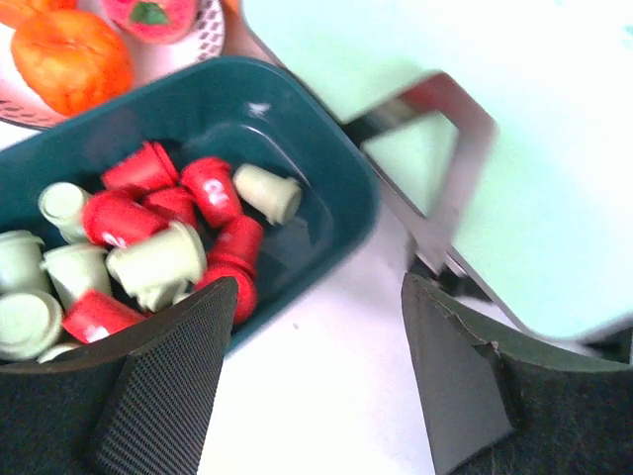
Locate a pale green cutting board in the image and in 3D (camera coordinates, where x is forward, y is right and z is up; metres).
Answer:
[534,148], at (0.222, 0.124, 0.053)

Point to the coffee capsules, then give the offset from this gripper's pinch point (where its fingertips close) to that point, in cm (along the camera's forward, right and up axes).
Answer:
(213, 189), offset (11.3, -6.6, 5.2)

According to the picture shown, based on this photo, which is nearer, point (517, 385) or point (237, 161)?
point (517, 385)

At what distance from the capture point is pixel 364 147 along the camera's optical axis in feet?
0.91

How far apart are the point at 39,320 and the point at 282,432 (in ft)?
0.52

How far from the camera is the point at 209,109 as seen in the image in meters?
0.29

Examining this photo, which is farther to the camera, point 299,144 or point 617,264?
point 299,144

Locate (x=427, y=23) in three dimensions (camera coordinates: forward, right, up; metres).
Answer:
(0.232, 0.065, 0.130)

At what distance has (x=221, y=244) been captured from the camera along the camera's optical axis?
0.25 metres

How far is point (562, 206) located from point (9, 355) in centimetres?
31.2

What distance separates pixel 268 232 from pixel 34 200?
0.490 ft

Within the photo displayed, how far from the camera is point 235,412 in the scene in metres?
0.25

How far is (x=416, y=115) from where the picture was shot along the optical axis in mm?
224

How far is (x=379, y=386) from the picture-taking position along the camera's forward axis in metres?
0.28

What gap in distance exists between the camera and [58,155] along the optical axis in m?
0.23

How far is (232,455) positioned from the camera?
24.1cm

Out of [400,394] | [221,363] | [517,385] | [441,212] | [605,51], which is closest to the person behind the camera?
[517,385]

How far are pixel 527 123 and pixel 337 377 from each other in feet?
0.66

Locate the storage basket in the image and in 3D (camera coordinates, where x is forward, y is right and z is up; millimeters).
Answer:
[298,130], at (286, -16, 81)

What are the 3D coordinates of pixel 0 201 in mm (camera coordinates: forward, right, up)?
(222, -185, 22)
